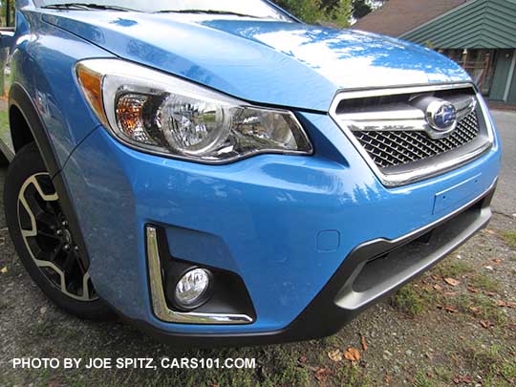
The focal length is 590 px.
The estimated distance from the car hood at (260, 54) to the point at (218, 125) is 27 cm.
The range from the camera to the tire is 204 cm.
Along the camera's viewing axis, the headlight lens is 147 cm out.
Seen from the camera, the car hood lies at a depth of 160 cm.
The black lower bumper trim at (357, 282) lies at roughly 164 cm from the camera.
